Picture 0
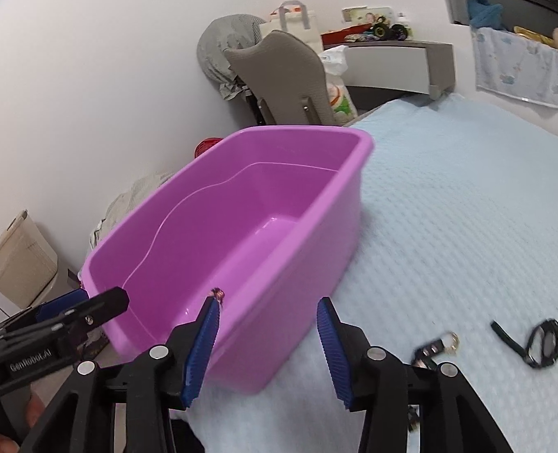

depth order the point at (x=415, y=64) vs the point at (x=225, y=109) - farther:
the point at (x=225, y=109)
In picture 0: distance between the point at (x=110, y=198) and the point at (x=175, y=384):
1.28 m
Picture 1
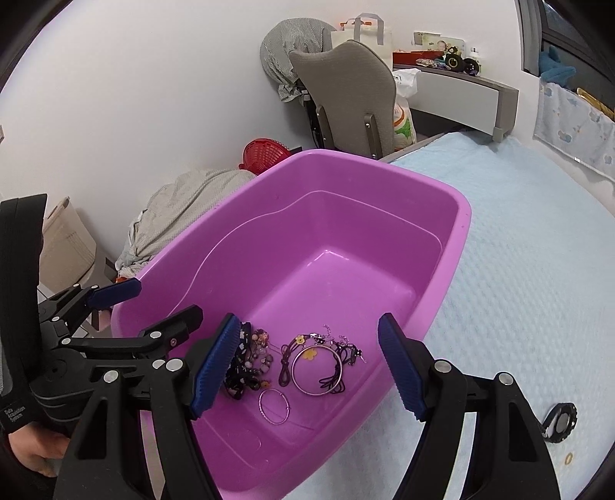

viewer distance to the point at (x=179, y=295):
0.26 m
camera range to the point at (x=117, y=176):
0.77 m
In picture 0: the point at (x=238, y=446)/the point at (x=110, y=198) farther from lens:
the point at (x=110, y=198)
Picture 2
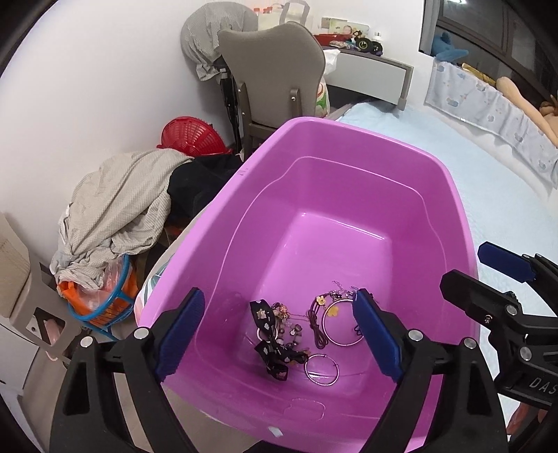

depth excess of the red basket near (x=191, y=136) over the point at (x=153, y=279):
0.50 m
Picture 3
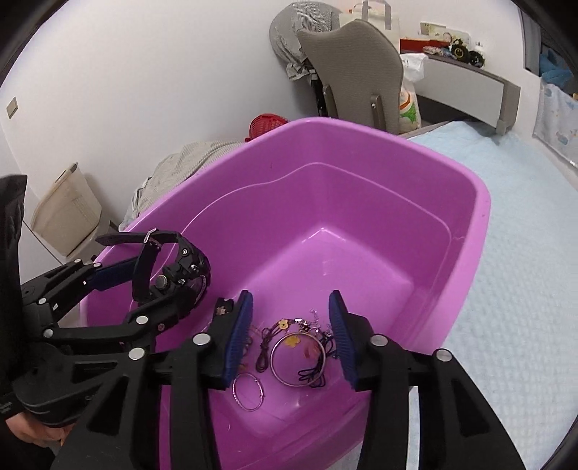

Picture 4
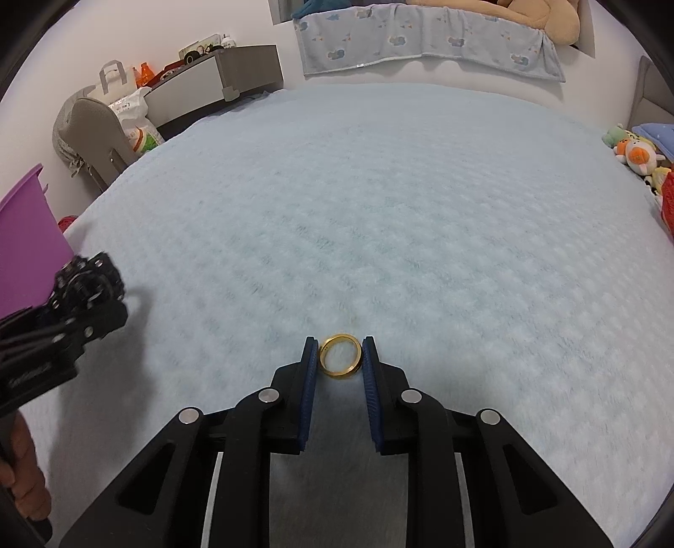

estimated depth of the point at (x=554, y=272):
0.13 m
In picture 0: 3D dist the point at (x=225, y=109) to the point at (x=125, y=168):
0.63 m
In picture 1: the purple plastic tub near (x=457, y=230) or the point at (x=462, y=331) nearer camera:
the purple plastic tub near (x=457, y=230)
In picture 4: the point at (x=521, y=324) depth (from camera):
0.12 m
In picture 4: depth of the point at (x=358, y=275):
0.15 m
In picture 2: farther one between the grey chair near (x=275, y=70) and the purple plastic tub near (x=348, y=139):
the grey chair
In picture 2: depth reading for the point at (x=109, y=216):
0.57 m
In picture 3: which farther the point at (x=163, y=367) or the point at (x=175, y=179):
the point at (x=175, y=179)
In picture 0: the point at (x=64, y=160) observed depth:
0.82 m
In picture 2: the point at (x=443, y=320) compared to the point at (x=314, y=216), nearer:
the point at (x=443, y=320)
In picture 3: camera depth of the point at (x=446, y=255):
0.18 m
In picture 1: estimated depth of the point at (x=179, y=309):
0.26 m
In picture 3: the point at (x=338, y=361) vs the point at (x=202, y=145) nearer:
the point at (x=338, y=361)
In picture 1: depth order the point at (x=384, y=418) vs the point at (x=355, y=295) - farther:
the point at (x=355, y=295)
